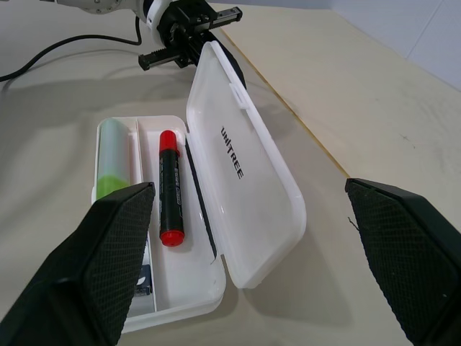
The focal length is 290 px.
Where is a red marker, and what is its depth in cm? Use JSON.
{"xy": [171, 230], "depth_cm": 19.8}
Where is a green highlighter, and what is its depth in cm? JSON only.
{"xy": [114, 155], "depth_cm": 22.9}
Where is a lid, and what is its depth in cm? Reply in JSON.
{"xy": [255, 205], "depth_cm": 16.7}
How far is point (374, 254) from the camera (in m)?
0.083
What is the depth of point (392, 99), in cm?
45.6
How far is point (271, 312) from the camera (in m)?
0.190
